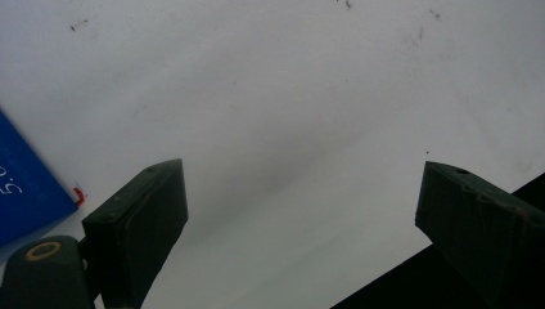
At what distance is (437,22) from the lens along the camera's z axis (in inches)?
6.39

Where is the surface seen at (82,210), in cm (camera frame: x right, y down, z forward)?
(-11.2, 3.3, 16.3)

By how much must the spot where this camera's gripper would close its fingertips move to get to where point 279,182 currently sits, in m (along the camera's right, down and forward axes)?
(-0.005, 0.009, 0.055)

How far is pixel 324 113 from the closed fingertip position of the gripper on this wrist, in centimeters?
6.4

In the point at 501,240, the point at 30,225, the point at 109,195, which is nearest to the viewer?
the point at 501,240

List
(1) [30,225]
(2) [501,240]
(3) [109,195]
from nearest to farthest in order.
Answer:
(2) [501,240]
(1) [30,225]
(3) [109,195]

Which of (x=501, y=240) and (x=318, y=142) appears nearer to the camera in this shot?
(x=501, y=240)

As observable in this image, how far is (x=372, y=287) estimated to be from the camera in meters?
0.182

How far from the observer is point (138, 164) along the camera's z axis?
0.162 metres

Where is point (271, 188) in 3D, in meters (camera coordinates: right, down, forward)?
(-0.001, 0.020, 0.169)

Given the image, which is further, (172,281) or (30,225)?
(172,281)

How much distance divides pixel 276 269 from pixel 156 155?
4.02 inches

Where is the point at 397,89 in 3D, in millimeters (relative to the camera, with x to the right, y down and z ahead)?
(75, -39, 166)

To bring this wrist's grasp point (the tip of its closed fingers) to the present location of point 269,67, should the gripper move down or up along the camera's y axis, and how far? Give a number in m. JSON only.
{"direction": "up", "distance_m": 0.057}

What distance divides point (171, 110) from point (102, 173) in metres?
0.055

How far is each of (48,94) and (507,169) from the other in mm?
279

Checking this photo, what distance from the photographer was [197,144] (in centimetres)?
16.3

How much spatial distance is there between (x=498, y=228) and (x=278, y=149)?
11.5 cm

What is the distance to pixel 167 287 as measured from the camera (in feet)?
0.568

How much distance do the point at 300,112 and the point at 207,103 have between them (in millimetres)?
54

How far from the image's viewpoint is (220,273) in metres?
0.174

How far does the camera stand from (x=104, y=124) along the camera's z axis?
0.158 meters

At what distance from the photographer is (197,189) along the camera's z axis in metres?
0.166

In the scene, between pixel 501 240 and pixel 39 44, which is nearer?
pixel 501 240

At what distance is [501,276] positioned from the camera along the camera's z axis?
6.3 centimetres

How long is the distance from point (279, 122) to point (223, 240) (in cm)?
7.9

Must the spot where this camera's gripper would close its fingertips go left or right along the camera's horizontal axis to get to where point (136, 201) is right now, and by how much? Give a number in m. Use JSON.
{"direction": "left", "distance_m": 0.043}
